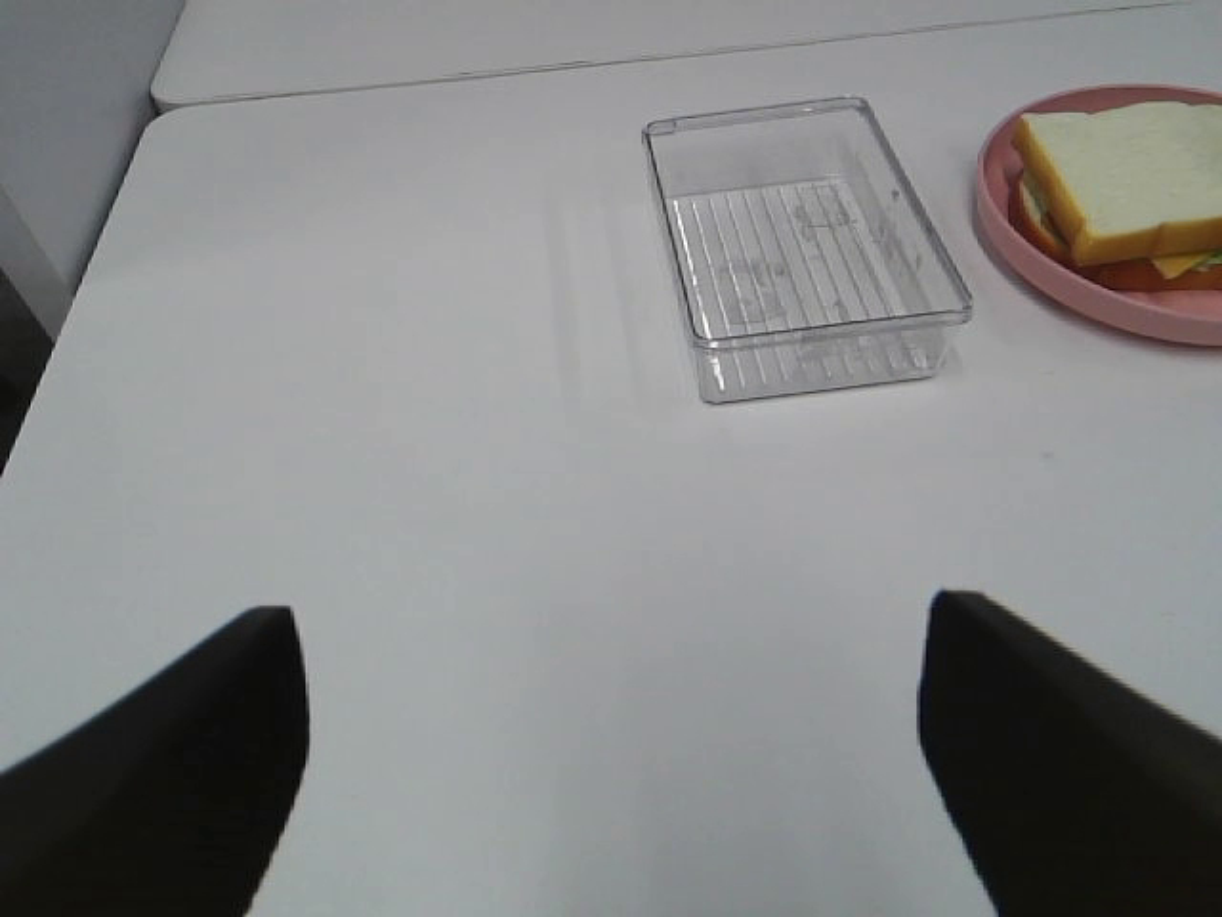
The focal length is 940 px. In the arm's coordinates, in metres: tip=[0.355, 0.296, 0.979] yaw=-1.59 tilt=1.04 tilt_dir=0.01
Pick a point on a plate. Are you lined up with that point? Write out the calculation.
Plate: at (1186, 316)
Where the gripper would land, going straight down: below the image
Error right in the image ≈ 0.275 m
Error up in the image ≈ 0.276 m
Image right, in the arm's axes = (cos(yaw), sin(yaw)) = (cos(-1.59), sin(-1.59)) = (-0.019, -1.000)
Image up, in the arm's axes = (-sin(yaw), cos(yaw)) = (1.000, -0.019)
Move = error right * image right + error up * image up = 0.275 * (-0.019, -1.000) + 0.276 * (1.000, -0.019) = (0.271, -0.280) m
New position = tip + move = (0.355, 0.296) + (0.271, -0.280) = (0.626, 0.016) m
Distance to move = sqrt(0.271^2 + (-0.280)^2) = 0.390 m
Lined up (within 0.02 m)? 0.390 >= 0.02, so no
